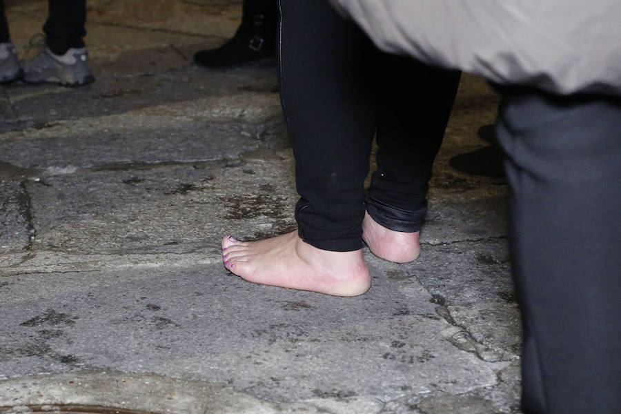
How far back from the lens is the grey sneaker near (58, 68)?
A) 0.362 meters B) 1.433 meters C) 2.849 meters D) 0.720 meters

C

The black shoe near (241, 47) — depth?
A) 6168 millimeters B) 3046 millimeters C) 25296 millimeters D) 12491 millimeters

B

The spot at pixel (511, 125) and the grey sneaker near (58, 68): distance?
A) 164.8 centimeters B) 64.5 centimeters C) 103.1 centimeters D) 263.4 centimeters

A

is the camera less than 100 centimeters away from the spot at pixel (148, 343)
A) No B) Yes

A

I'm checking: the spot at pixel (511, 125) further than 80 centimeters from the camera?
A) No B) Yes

B

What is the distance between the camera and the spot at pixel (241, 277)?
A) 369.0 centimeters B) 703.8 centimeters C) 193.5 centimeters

C

